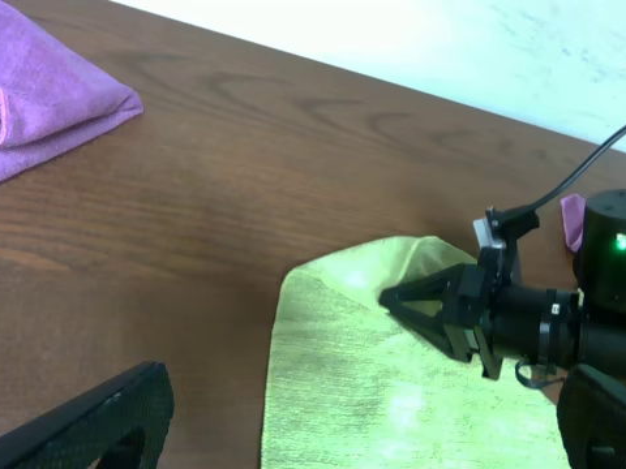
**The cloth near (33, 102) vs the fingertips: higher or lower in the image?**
In the image, the cloth near (33, 102) appears higher than the fingertips.

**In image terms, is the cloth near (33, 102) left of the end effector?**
Yes

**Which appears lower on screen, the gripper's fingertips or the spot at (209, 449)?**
The spot at (209, 449) is lower in the frame.

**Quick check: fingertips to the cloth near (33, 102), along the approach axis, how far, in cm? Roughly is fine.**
The forward offset of the cloth near (33, 102) from the gripper's fingertips along the approach axis is 24 centimetres.

